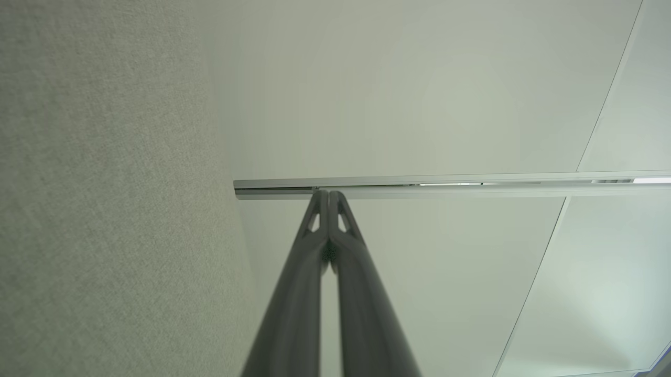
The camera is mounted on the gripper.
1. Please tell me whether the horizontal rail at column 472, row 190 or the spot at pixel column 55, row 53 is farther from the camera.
Farther: the horizontal rail at column 472, row 190
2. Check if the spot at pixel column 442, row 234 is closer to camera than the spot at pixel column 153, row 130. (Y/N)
N
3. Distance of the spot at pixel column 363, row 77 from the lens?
Depth: 0.628 metres.
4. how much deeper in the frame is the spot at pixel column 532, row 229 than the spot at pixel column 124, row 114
0.557 metres farther.
